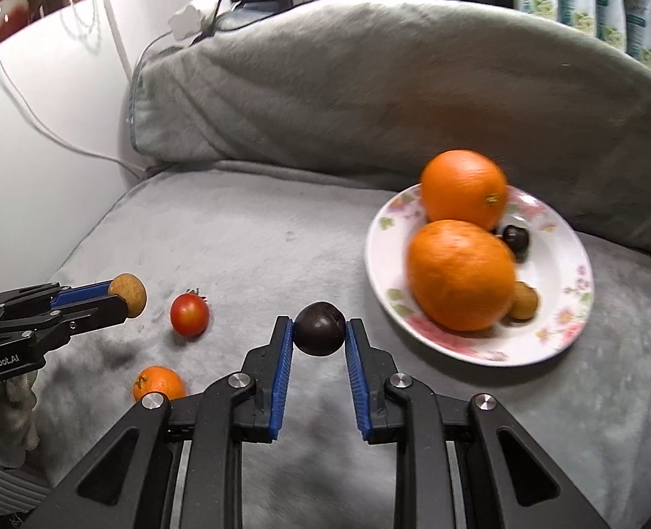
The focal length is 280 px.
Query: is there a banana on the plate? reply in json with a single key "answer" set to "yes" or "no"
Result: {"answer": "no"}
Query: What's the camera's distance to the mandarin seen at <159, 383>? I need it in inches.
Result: 5.7 inches.
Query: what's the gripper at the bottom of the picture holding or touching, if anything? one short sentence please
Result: it's holding a dark, round fruit between its two fingertips.
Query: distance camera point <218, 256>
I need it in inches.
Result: 10.2 inches.
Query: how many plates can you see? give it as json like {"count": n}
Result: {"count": 1}
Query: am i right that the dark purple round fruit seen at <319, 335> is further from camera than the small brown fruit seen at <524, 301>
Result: No.
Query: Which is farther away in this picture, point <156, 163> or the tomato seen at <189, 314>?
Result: Point <156, 163>.
